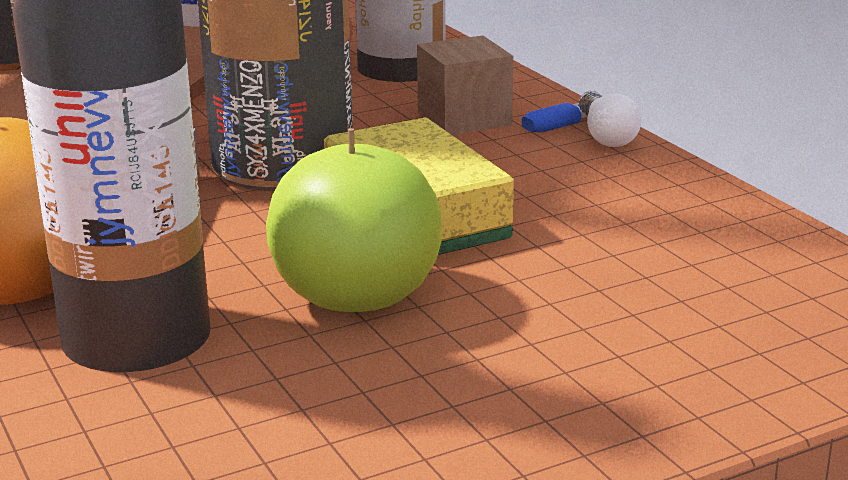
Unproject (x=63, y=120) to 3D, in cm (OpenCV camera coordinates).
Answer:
(-12.8, -4.3, 48.7)

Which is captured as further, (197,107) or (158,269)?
(197,107)

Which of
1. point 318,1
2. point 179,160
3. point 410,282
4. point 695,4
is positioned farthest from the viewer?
point 695,4

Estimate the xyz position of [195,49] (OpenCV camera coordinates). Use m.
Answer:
(-0.145, -0.121, 0.867)

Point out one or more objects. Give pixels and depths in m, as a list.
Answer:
- cube (465, 84): 0.744 m

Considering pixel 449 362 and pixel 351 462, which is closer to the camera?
pixel 351 462

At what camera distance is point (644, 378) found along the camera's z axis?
52.2cm

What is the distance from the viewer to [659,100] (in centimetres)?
311.0

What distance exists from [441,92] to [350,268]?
0.232 m

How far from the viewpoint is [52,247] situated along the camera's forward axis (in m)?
0.520

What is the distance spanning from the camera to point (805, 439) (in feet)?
1.588

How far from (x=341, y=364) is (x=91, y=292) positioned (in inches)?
3.91

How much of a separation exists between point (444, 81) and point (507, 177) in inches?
5.26

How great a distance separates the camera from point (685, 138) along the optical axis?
2.898 m

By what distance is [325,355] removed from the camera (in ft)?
1.773

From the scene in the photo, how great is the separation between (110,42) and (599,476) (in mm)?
225

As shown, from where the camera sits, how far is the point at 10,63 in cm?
82.5

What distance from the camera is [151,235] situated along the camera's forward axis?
510 millimetres
